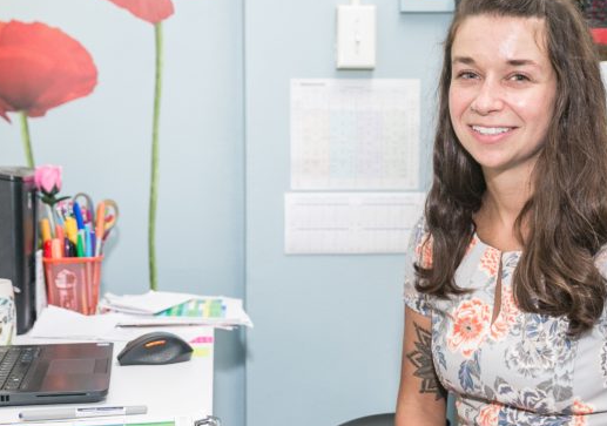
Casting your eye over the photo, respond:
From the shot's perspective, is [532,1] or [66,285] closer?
[532,1]

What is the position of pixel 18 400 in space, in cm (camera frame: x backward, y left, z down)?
(-117, 37, 24)

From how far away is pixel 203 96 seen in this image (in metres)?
2.06

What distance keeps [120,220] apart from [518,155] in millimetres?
1093

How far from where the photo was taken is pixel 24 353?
139cm

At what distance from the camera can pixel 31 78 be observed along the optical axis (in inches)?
79.3

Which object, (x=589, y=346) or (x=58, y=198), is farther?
(x=58, y=198)

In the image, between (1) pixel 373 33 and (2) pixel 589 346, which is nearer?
(2) pixel 589 346

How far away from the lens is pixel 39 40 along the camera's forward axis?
201 centimetres

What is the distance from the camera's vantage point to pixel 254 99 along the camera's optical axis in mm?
1962

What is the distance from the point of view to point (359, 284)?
201 centimetres

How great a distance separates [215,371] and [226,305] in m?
0.34

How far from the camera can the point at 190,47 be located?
2044 millimetres

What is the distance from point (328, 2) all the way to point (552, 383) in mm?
1074

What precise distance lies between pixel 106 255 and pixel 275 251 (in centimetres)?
39

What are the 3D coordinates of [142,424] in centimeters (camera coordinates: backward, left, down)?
(-108, 19, 25)

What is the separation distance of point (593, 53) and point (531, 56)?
9 centimetres

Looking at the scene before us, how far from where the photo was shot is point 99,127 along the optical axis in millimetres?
2040

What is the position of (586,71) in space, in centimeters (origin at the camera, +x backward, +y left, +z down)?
(-119, -37, -18)

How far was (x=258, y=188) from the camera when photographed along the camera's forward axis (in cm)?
198

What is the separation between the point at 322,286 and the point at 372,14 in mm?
595
